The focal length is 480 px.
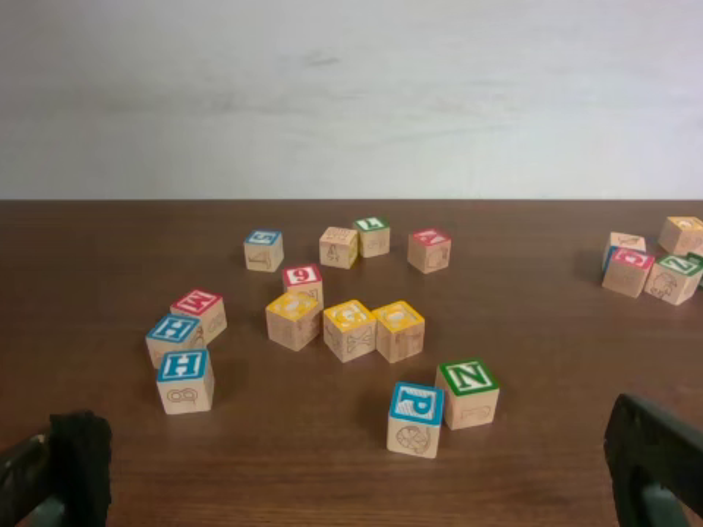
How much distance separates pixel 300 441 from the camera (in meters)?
0.297

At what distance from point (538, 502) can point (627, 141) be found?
0.485m

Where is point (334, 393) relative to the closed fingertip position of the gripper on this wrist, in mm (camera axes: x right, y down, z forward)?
(-9, 57, 238)

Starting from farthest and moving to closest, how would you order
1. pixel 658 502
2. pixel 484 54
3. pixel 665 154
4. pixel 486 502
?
pixel 665 154 → pixel 484 54 → pixel 486 502 → pixel 658 502

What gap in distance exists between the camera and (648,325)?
1.296 feet

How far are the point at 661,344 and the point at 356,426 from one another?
0.830ft

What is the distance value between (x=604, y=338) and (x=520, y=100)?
0.309 metres

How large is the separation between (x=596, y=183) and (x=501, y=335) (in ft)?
1.106

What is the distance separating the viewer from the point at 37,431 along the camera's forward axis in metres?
0.302

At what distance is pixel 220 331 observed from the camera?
38.7 cm

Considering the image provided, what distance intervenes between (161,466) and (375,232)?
0.948 feet

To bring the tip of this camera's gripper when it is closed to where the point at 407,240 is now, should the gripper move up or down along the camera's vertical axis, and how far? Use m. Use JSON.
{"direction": "up", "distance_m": 0.057}

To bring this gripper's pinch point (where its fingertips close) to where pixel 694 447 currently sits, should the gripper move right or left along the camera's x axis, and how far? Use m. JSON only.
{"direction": "right", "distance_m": 0.053}

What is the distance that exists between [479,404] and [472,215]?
1.070 ft

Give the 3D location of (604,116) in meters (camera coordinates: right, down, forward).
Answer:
(0.300, -0.175, 0.566)

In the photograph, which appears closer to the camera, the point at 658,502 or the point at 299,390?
the point at 658,502

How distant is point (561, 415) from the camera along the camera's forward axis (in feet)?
1.032

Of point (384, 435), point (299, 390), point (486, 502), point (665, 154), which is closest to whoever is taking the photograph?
point (486, 502)

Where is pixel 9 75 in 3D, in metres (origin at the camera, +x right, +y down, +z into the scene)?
(-0.409, -0.225, 0.556)

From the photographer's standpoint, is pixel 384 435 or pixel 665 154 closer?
pixel 384 435

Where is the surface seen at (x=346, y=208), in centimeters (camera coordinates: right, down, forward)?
(-0.7, -6.9, 60.0)

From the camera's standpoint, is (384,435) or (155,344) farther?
(155,344)

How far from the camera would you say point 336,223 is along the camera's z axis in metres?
0.567

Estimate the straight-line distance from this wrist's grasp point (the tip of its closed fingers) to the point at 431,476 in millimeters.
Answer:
208

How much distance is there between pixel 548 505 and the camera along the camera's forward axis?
26.0cm

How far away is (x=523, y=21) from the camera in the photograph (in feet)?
1.699

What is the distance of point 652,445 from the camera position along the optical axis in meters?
0.076
